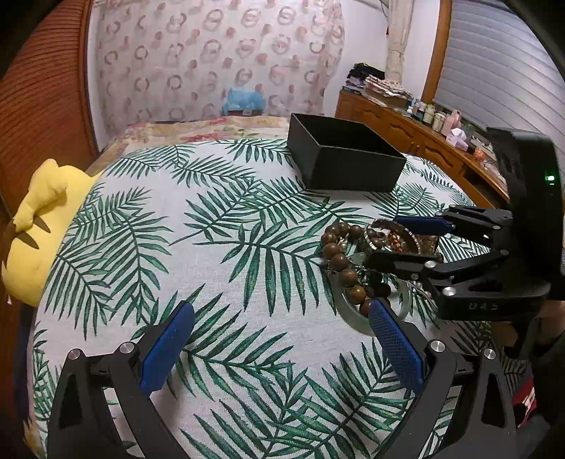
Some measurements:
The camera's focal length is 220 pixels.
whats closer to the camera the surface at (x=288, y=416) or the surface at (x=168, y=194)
the surface at (x=288, y=416)
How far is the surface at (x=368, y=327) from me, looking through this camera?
approximately 14.2 centimetres
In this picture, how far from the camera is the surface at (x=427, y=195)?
approximately 29.4 centimetres
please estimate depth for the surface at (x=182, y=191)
approximately 21.8 centimetres
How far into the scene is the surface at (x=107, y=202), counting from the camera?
approximately 19.4 centimetres
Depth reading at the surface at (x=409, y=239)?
approximately 17.4 centimetres
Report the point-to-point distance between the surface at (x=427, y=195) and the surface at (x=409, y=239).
approximately 18.7 centimetres
